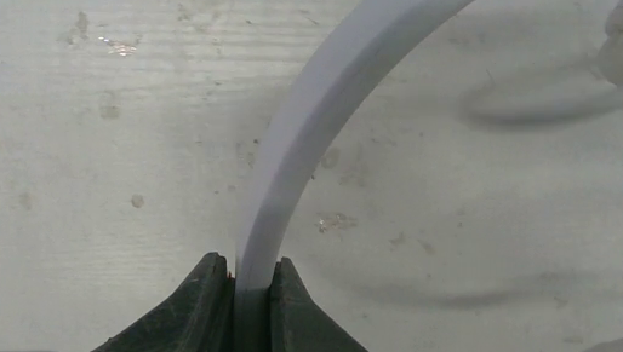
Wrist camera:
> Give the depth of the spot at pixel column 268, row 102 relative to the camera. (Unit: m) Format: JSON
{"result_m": 0.259}
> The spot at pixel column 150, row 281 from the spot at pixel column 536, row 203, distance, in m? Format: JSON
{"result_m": 0.204}
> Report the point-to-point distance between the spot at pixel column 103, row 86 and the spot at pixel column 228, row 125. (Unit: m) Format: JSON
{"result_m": 0.064}
